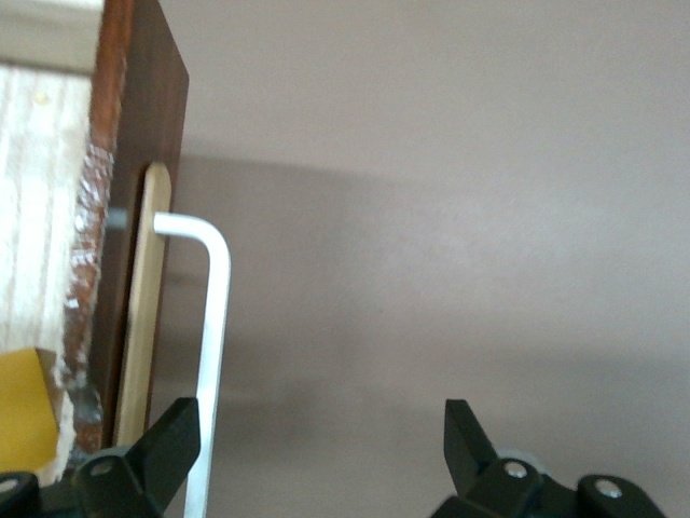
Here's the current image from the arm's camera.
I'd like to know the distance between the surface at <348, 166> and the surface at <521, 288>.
16.8 cm
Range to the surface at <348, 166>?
32.7 cm
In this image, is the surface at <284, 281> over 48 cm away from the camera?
no
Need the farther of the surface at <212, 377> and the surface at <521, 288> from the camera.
the surface at <521, 288>
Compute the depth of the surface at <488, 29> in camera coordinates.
34.5 cm
